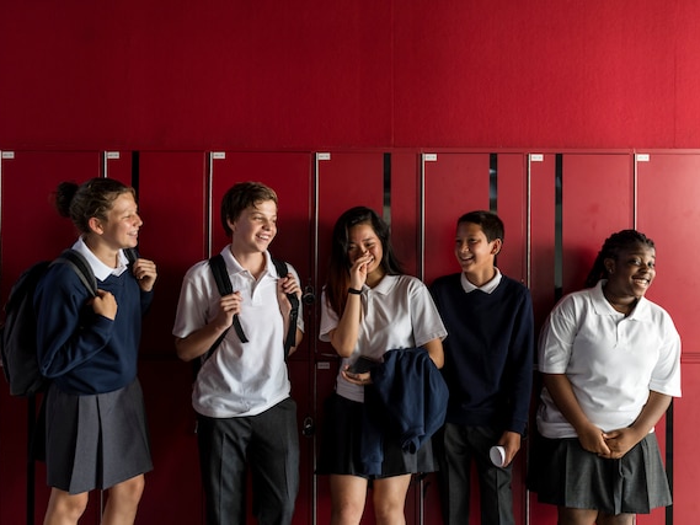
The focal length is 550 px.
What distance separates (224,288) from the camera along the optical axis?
2.09 meters

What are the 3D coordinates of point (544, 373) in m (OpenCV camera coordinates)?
(0.80, 0.45, 2.29)

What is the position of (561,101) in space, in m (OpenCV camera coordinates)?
(0.97, -0.74, 2.57)

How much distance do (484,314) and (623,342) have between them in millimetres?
546

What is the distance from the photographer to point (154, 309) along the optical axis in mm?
2464

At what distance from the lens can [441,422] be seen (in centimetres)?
211

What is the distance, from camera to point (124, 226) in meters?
2.06

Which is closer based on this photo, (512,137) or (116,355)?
(116,355)

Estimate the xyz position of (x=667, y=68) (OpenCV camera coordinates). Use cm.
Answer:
(147, -90, 259)

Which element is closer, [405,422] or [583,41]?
[405,422]

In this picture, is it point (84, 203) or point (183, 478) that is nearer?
point (84, 203)

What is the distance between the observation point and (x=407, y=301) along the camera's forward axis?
218 cm

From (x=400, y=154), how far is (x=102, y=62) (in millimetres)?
1436

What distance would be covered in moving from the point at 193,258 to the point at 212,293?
398mm

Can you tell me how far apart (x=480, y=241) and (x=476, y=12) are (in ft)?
3.66

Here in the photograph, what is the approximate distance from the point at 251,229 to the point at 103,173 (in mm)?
858

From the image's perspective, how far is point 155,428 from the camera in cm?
247

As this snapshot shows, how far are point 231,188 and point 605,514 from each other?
6.70ft

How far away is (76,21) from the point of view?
2.54m

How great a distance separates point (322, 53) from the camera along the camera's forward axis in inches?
101

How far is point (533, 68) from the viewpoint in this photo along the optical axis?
2.58m
